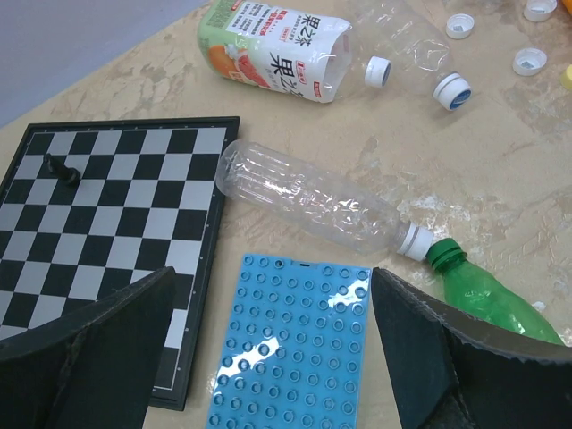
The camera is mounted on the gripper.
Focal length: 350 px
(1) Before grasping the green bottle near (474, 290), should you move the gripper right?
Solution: Yep
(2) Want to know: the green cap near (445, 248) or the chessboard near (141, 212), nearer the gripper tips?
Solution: green cap
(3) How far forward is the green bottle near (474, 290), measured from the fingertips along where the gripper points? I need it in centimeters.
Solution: 6.0
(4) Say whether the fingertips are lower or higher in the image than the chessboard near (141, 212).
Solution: Lower
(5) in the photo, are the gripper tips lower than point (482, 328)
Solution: Nope
